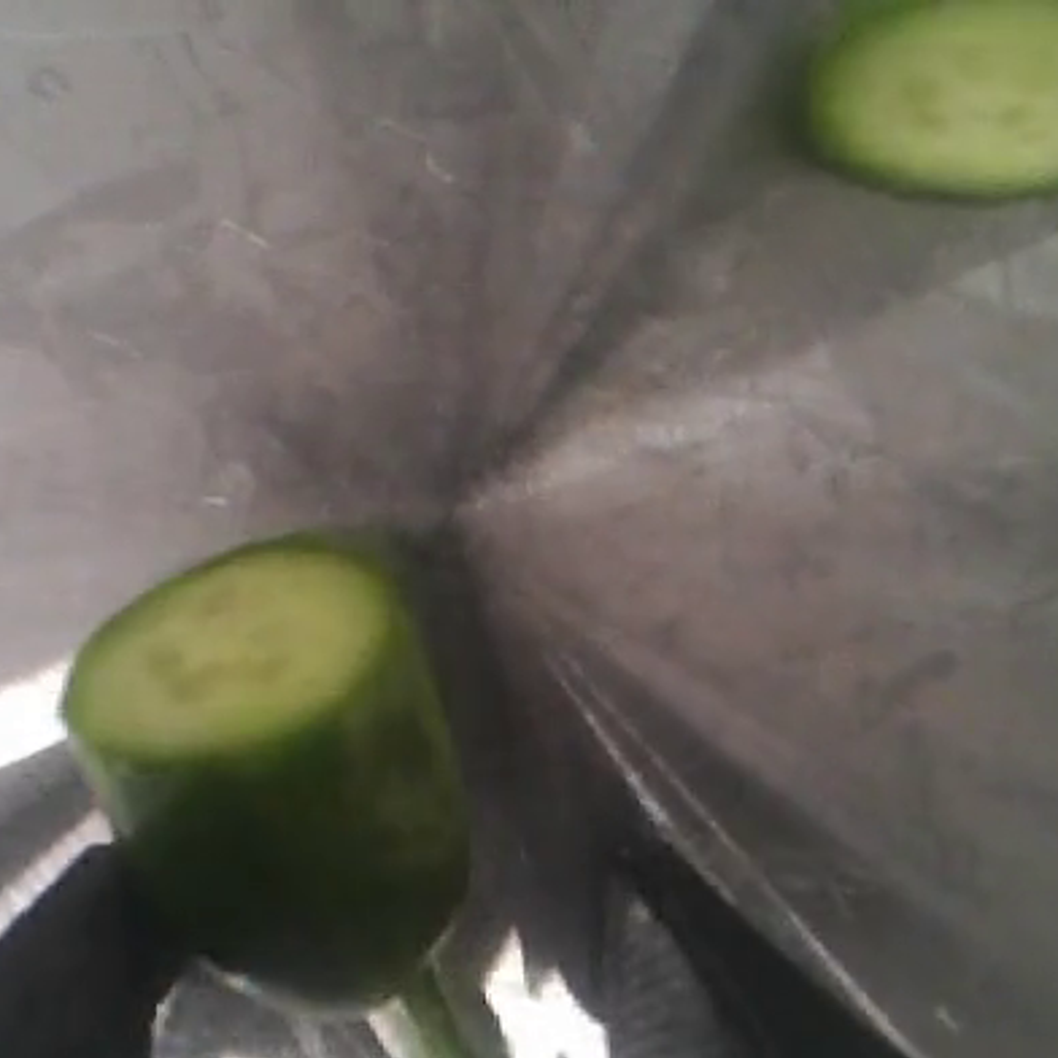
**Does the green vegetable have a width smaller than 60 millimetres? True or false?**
true

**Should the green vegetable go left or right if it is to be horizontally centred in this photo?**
right

